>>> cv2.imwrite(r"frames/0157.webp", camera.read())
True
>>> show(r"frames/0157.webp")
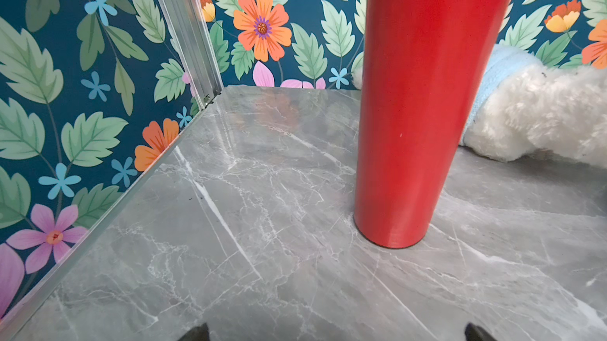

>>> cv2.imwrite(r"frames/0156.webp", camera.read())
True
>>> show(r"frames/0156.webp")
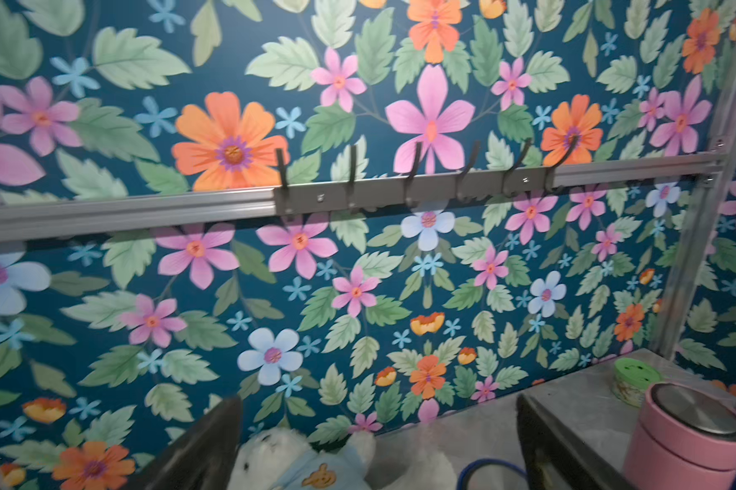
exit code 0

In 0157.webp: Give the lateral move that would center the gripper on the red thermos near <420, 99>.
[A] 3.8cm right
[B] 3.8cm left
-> A
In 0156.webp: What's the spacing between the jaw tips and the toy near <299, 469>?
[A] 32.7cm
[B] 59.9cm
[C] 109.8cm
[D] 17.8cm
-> A
